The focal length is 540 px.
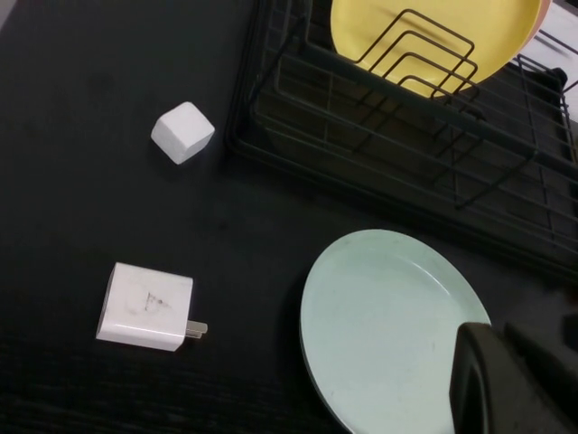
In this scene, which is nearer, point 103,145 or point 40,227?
point 40,227

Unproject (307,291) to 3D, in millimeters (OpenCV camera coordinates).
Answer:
(18, 54, 439)

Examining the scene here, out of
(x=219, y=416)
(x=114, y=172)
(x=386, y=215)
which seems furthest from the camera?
(x=386, y=215)

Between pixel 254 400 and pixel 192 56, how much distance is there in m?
0.330

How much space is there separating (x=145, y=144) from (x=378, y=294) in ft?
0.782

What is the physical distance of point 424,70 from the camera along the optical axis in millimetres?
570

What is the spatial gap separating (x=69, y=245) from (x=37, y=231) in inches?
0.91

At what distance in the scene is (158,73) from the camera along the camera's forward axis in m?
0.505

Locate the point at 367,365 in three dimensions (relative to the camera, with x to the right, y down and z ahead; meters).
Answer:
(0.065, 0.113, 0.436)

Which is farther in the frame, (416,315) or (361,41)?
(361,41)

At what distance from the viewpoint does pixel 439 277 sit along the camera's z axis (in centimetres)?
51.7

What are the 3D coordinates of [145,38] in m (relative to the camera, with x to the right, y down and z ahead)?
(-0.132, -0.176, 0.519)

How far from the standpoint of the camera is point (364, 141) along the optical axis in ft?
1.708

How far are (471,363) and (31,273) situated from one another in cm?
33.9

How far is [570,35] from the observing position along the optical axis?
0.722 meters

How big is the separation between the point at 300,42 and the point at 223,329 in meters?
0.219

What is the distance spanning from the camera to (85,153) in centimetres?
43.3

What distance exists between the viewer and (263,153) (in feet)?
1.619

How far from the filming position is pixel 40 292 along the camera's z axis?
0.367 metres

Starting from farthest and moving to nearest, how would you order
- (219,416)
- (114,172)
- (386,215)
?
(386,215) → (114,172) → (219,416)

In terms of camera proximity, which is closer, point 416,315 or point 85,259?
point 85,259

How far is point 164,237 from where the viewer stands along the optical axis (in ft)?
1.400

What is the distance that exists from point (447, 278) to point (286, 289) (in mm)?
166
